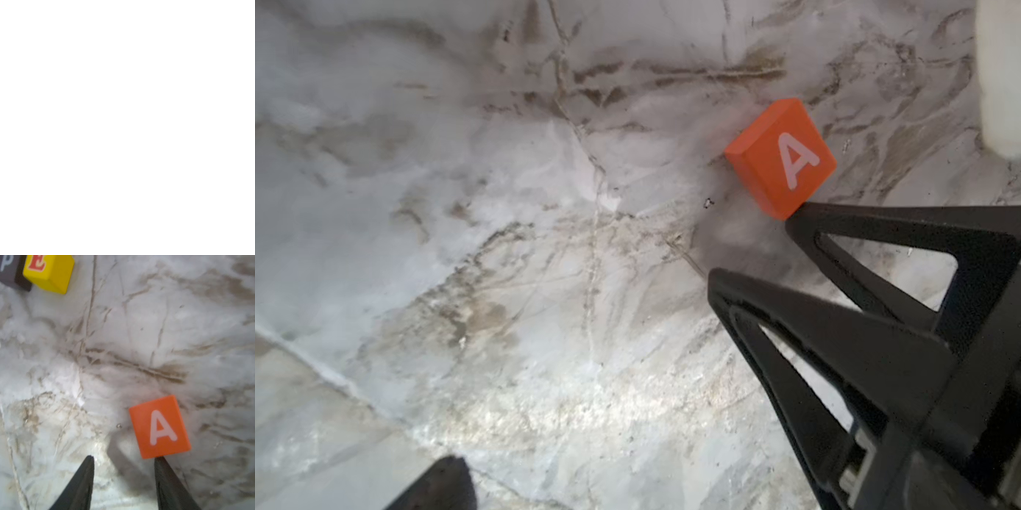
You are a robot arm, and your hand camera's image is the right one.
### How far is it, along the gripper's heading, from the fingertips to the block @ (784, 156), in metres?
approx. 0.098 metres

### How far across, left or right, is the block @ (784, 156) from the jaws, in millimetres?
right: 33 millimetres

